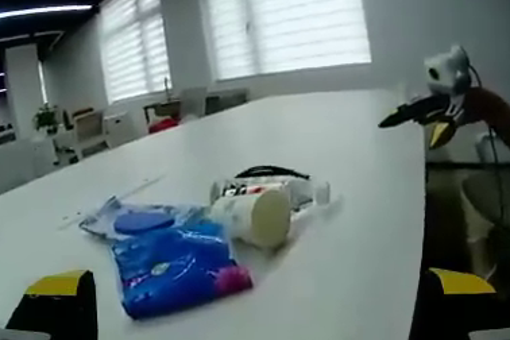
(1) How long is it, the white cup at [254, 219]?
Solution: around 0.099 m
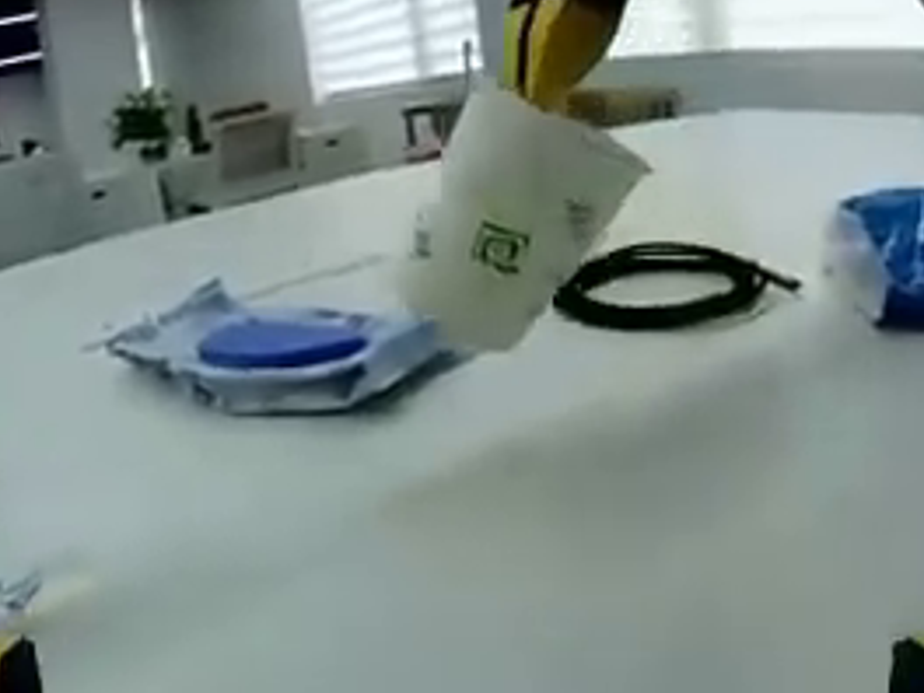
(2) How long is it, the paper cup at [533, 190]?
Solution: around 0.081 m
